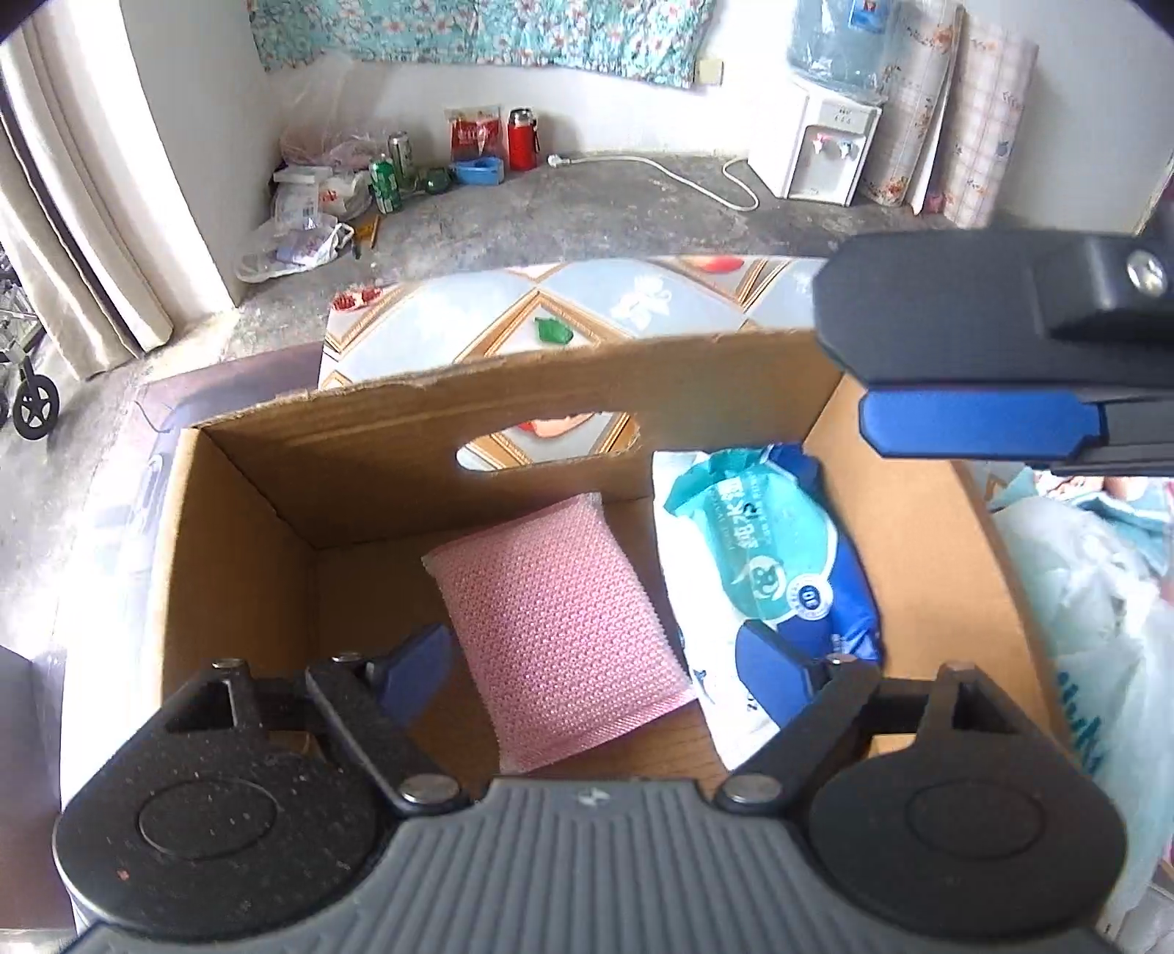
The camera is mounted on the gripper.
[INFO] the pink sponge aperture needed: 84 millimetres
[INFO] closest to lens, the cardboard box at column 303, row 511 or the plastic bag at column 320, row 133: the cardboard box
